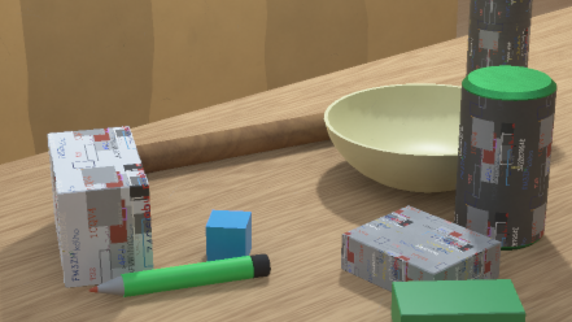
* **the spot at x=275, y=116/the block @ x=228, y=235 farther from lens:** spot at x=275, y=116
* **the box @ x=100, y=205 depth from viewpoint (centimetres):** 87.1
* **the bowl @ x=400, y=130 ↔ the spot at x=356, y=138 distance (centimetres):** 4.7
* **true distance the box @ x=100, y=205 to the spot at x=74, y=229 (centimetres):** 2.5
